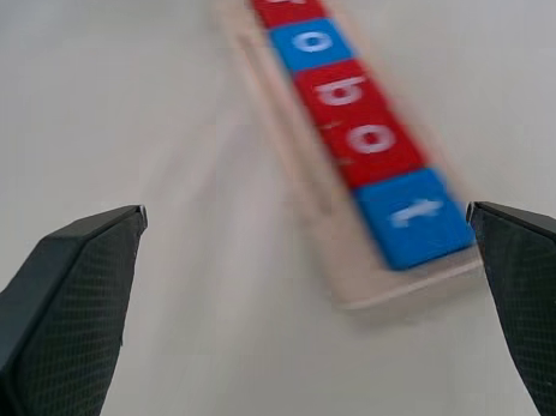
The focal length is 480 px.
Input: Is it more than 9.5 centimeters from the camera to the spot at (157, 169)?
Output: yes
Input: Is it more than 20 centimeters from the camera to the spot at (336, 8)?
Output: yes
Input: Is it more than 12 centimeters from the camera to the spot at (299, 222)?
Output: yes
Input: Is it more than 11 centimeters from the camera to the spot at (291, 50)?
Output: yes
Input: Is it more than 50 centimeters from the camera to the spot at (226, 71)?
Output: no
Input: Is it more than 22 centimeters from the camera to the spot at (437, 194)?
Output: no
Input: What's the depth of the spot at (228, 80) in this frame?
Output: 21.1 centimeters
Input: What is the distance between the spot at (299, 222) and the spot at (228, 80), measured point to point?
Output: 7.8 centimeters
